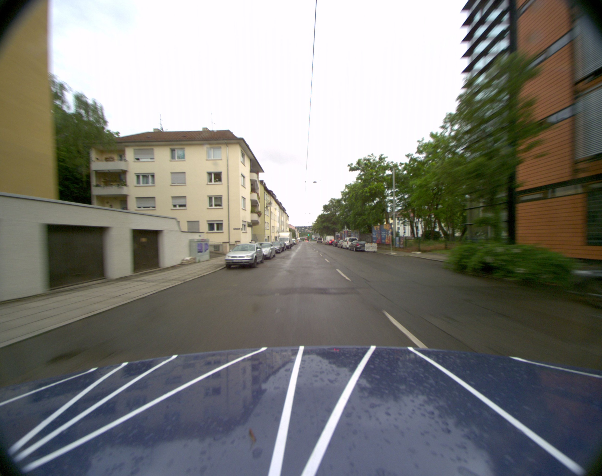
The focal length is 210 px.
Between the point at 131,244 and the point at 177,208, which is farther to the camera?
the point at 177,208

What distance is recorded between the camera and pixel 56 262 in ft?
22.0

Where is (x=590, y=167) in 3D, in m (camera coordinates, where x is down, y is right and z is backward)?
(-2.92, 11.54, -8.45)

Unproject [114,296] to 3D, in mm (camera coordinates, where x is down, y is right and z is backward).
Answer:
(1760, -5900, -6640)

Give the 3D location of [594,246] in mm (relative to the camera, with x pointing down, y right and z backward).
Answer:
(253, 11423, -8251)

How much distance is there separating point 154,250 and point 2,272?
5.76 m

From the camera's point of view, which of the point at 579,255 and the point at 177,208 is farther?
the point at 177,208

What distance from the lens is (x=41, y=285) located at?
612 centimetres

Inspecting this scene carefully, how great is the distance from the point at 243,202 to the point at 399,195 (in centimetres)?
2458

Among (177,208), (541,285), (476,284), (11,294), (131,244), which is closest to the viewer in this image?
(11,294)

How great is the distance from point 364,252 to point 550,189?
54.7 ft

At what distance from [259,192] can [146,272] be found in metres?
27.6

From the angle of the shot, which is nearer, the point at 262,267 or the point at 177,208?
the point at 262,267

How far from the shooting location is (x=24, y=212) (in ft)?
19.0

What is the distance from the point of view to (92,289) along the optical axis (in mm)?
7396

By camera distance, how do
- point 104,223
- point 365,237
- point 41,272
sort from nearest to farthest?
point 41,272 → point 104,223 → point 365,237

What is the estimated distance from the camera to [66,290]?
6.98 meters

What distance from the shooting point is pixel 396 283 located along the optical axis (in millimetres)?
9409

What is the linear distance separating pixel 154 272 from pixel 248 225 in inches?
701

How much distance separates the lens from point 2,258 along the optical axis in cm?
535

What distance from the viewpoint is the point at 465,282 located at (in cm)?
923

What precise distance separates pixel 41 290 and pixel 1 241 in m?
1.61

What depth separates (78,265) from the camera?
290 inches
